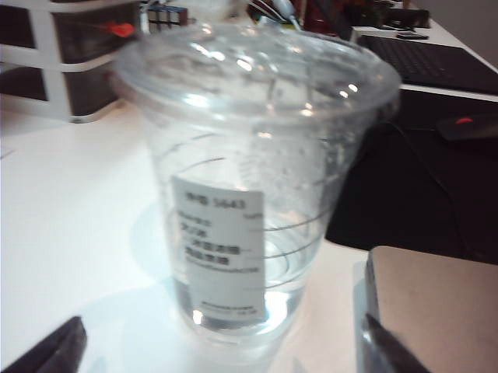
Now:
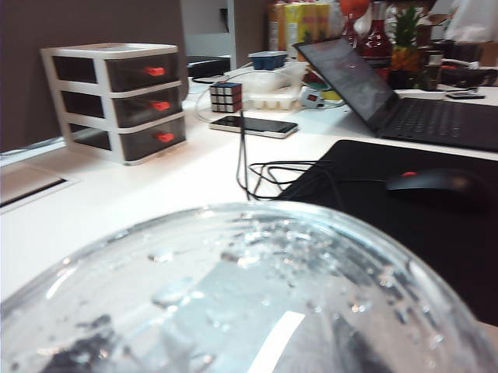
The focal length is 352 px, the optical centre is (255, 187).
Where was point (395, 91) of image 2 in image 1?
[353, 28]
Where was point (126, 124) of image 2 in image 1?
[73, 58]
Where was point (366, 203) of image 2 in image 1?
[434, 160]
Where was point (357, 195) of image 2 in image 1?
[415, 150]
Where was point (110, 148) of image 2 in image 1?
[45, 98]
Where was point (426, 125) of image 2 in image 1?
[413, 65]
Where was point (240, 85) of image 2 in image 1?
[185, 11]
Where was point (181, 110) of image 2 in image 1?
[140, 38]
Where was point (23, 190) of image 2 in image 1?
out of view
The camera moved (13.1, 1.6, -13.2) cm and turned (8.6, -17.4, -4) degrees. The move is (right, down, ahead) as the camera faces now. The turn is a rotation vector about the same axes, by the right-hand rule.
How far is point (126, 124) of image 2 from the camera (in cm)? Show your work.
In image 1: (73, 58)
Lens distortion: small
Corrected for the turn = (73, 58) rotated by (-8.6, 17.4, 4) degrees = (204, 117)
Disparity in x = 204 - 126 = 78 px
Pixels from centre = 204 - 255 = -51 px
Depth = (focal length * move right - pixels from centre * move ahead) / disparity = (352 * 13.1 - (-51) * (-13.2)) / 78 = (4611.2 - 673.2) / 78 = 3938 / 78 = 50.5 cm
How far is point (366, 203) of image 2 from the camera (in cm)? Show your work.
In image 1: (434, 160)
Lens distortion: small
Corrected for the turn = (434, 160) rotated by (-8.6, 17.4, 4) degrees = (600, 233)
Disparity in x = 600 - 366 = 234 px
Pixels from centre = 600 - 255 = 345 px
Depth = (focal length * move right - pixels from centre * move ahead) / disparity = (352 * 13.1 - 345 * (-13.2)) / 234 = (4611.2 - (-4554)) / 234 = 9165.2 / 234 = 39.2 cm
